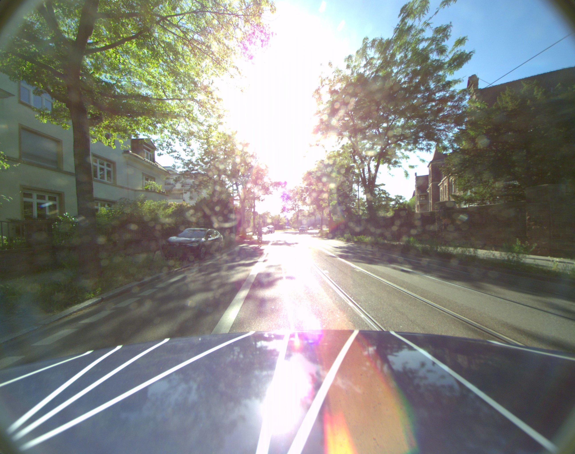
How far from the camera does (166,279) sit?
23.3 ft

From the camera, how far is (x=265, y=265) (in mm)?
8863

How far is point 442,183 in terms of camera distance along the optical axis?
48778mm

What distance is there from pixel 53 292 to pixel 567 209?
1582 cm

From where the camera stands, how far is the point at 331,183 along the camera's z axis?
1056 inches

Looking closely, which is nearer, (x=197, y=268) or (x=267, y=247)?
(x=197, y=268)

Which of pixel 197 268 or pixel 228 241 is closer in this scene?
pixel 197 268

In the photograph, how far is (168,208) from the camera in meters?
21.5

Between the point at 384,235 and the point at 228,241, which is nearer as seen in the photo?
the point at 228,241

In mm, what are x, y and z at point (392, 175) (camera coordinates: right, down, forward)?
(9621, -4965, 18613)

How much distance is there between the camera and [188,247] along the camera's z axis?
9563mm

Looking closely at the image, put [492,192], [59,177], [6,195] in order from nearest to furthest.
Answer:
[6,195] → [59,177] → [492,192]

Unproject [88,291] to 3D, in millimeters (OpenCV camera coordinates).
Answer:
(-4895, 1519, 4948)

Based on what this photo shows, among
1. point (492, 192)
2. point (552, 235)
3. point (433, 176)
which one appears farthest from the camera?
point (433, 176)

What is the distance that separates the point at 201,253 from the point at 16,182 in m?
10.1

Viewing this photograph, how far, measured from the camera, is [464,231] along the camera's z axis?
11299mm

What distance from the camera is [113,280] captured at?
5646mm

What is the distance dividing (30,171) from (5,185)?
1.44 meters

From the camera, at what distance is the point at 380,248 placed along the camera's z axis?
44.9ft

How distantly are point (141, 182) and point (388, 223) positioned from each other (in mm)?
24025

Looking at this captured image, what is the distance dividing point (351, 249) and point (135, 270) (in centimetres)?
1206

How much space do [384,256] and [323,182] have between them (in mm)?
17495

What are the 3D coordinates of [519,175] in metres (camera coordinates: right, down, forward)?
(15.58, -3.61, 13.61)
